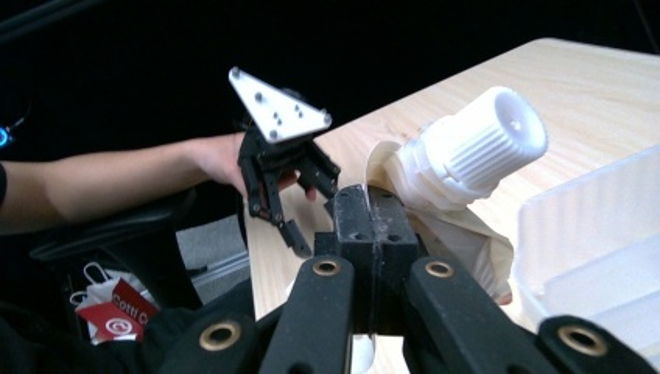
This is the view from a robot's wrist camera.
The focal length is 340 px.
Please estimate how far the pouch at (x=458, y=226) lies from the spot at (x=656, y=190). Round it.
0.22 meters
